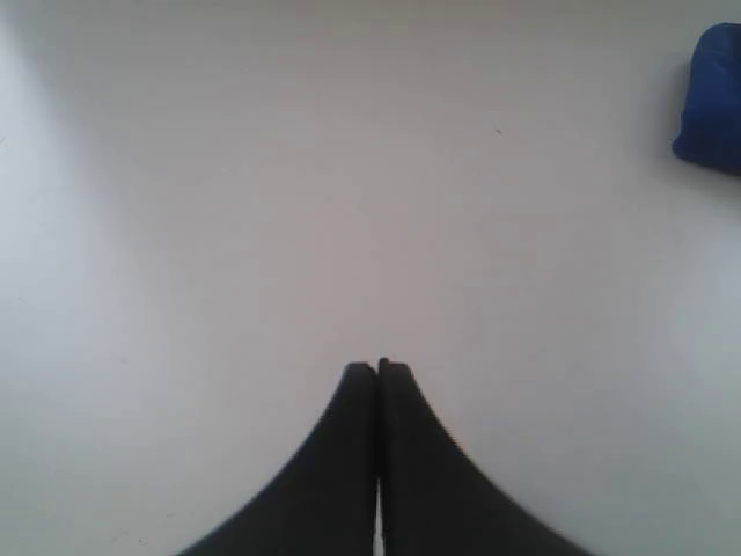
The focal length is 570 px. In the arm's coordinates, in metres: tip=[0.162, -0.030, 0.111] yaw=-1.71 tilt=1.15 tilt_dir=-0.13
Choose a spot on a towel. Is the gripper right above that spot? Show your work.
Towel: at (712, 100)
Where the gripper would land: below the image
Error right in the image ≈ 0.203 m
Error up in the image ≈ 0.247 m
Image right, in the arm's axes = (cos(yaw), sin(yaw)) = (cos(-1.71), sin(-1.71)) = (-0.139, -0.990)
Image up, in the arm's axes = (-sin(yaw), cos(yaw)) = (0.990, -0.139)
Move = error right × image right + error up × image up = 0.203 × (-0.139, -0.990) + 0.247 × (0.990, -0.139) = (0.216, -0.235) m
New position = tip + move = (0.162, -0.030) + (0.216, -0.235) = (0.378, -0.265) m
Length of the move = √(0.216² + (-0.235)²) = 0.319 m
Lined up (within 0.02 m)? 0.319 ≥ 0.02, so no
